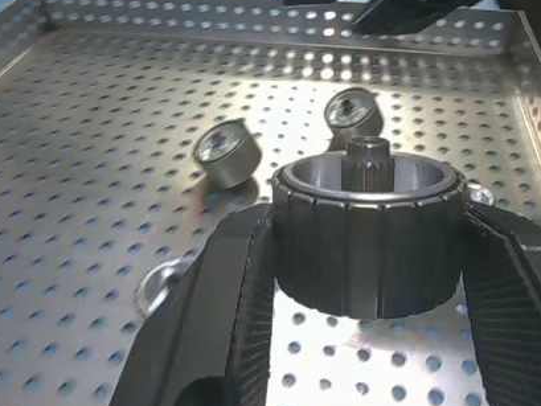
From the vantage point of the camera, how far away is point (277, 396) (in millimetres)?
210

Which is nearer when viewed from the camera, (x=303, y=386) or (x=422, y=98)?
(x=303, y=386)

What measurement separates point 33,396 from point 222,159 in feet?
0.451

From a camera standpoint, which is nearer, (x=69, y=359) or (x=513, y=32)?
(x=69, y=359)

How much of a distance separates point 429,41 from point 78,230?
11.37 inches

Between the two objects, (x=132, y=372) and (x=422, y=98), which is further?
(x=422, y=98)

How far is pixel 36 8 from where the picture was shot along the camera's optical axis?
0.434 m

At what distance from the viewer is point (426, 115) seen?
1.115 ft

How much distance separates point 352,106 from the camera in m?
0.317

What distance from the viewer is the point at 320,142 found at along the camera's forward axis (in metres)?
0.327

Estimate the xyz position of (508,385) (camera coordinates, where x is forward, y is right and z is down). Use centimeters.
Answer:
(7.7, 3.6, 2.8)

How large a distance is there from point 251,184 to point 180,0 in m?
0.201

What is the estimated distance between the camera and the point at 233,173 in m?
0.287

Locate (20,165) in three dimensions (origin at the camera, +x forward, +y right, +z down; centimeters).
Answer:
(32.1, -14.9, -2.3)

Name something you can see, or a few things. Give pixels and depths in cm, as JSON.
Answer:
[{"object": "metal roller", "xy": [368, 232], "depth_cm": 8.7}]

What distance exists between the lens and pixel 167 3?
42.0cm

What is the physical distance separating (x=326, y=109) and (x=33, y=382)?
8.39 inches

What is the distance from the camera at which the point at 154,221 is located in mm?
282
